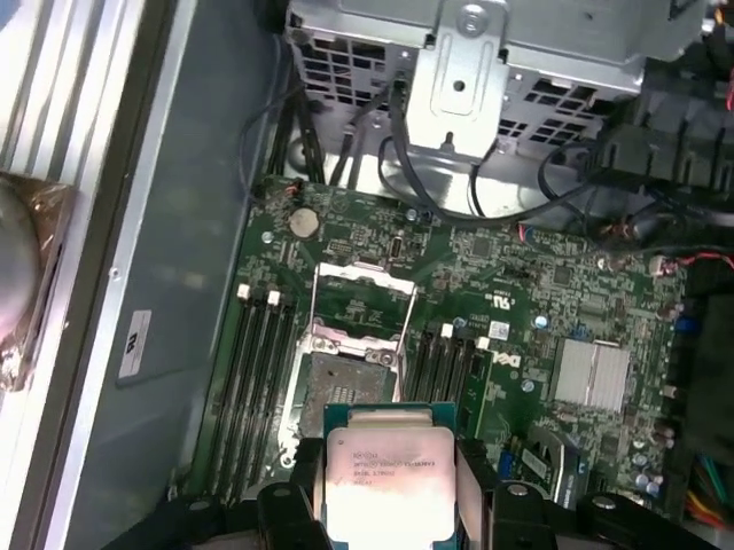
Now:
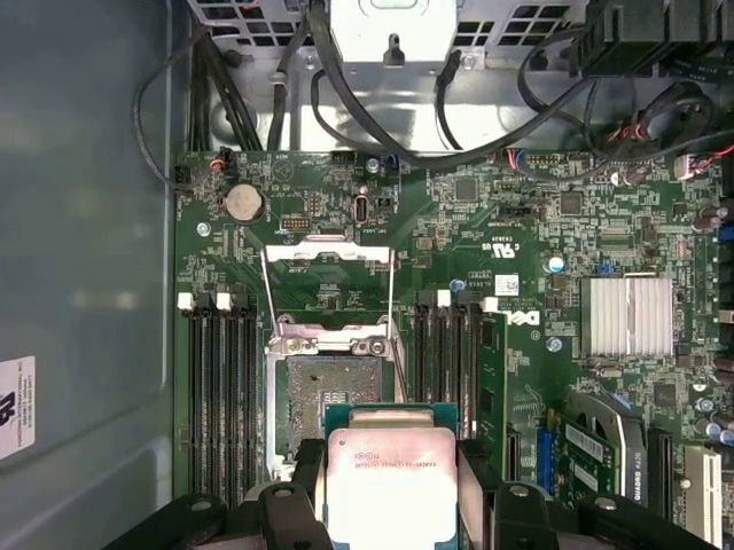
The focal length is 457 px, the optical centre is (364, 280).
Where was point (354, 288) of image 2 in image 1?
[377, 308]
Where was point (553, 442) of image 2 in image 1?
[511, 463]
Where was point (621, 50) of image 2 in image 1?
[614, 173]
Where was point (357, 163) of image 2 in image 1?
[399, 210]
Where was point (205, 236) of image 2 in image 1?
[267, 243]
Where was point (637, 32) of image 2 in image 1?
[627, 164]
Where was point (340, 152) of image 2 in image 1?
[387, 199]
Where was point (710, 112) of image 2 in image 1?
[683, 228]
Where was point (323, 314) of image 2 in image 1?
[348, 324]
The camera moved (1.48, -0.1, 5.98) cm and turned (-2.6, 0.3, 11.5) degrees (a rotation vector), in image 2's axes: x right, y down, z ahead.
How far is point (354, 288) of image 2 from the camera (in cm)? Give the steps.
Same point in image 1: (377, 308)
Lens distortion: small
With the camera's turn undone = (377, 308) rotated by (2.6, -0.3, -11.5) degrees = (378, 284)
Shift in x = 378 − 354 = 24 px
Pixels from centre = 378 − 364 = 14 px
Depth = (focal length × move right − pixels from centre × move ahead) / shift = (457 × 1.48 − 14 × 5.98) / 24 = (676.36 − 83.72) / 24 = 592.64 / 24 = 24.7 cm
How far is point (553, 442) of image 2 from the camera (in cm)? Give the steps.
Same point in image 1: (511, 463)
Lens distortion: small
With the camera's turn undone = (511, 463) rotated by (2.6, -0.3, -11.5) degrees = (537, 407)
Shift in y = 407 − 442 = -35 px
Pixels from centre = 407 − 280 = 127 px
Depth = (focal length × move down − pixels from centre × move ahead) / shift = (457 × (-0.1) − 127 × 5.98) / (-35) = (-45.7 − 759.46) / (-35) = -805.16 / (-35) = 23.0 cm
